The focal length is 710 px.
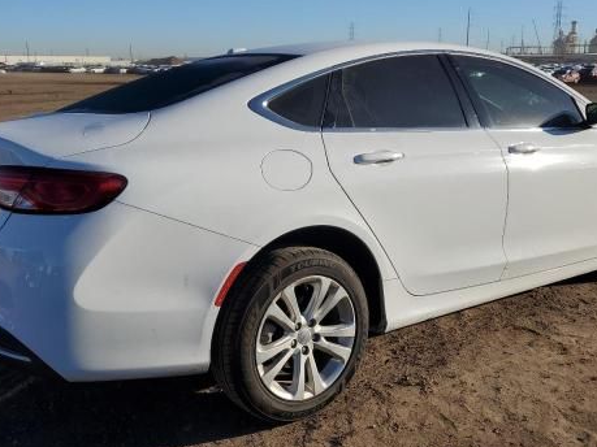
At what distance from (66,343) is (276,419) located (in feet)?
3.15

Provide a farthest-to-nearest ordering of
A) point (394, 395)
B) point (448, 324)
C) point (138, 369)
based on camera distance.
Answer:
point (448, 324) > point (394, 395) > point (138, 369)

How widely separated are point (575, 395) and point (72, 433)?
231 centimetres

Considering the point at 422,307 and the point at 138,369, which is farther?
the point at 422,307

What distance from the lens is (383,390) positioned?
3467 millimetres

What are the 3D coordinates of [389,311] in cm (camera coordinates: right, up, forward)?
(44, -42, 341)

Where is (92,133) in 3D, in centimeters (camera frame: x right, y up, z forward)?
(-83, 37, 287)

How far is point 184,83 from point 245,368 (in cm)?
142

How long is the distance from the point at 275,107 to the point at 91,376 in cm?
136

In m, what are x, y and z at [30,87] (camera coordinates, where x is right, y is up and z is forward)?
(-18.22, 9.26, 48.41)

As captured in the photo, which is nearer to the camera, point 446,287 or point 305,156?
point 305,156

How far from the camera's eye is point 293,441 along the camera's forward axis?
306cm

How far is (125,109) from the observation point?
3.24m

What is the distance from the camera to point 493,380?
354 cm

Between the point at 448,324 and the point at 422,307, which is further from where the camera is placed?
the point at 448,324

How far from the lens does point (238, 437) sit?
10.2 ft

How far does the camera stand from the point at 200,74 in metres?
3.56

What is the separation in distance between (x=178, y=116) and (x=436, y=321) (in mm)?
2198

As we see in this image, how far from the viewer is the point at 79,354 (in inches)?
105

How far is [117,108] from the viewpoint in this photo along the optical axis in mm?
3331

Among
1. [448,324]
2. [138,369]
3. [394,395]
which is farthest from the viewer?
[448,324]

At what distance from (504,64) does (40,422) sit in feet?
10.2

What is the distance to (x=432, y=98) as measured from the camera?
3684 mm
